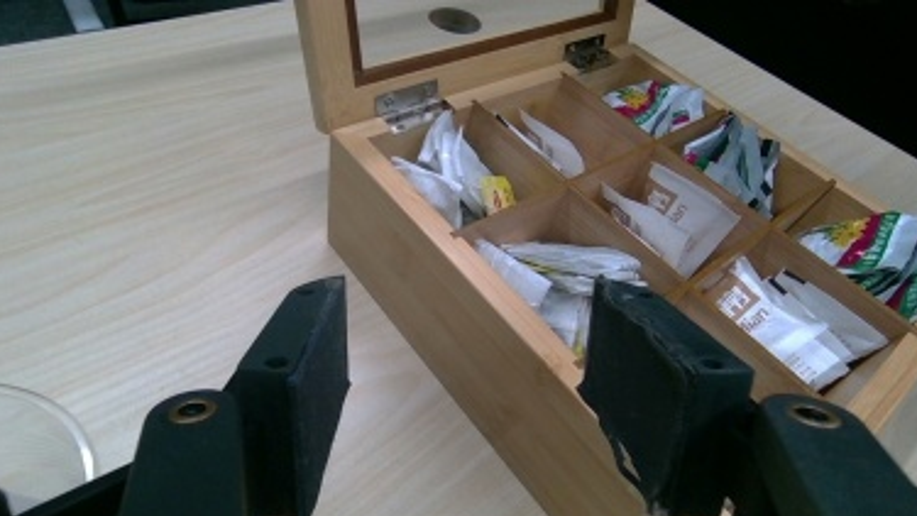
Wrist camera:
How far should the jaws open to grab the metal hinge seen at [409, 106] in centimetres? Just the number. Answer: 1.9
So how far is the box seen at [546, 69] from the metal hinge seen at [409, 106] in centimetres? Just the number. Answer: 9.7
